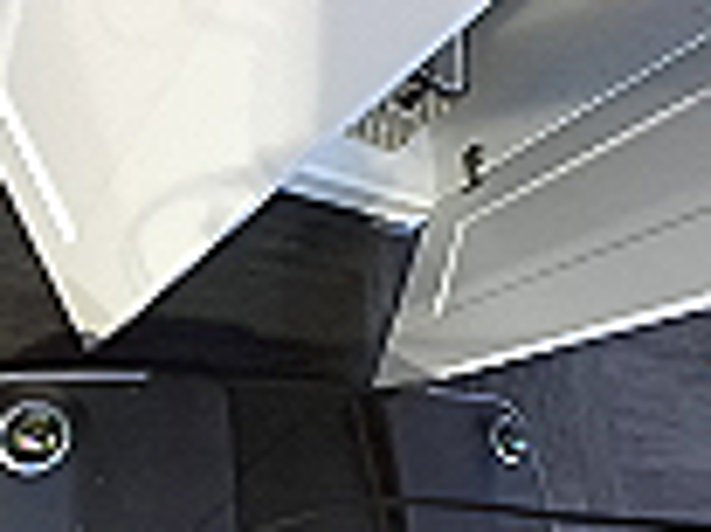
The camera sees the surface at (452, 65) at a depth of 1025 mm.
Measured in 3D, the distance from the surface at (604, 120) to the surface at (258, 507) is 655 mm.
The photo places the surface at (410, 114) at a depth of 1082 mm.
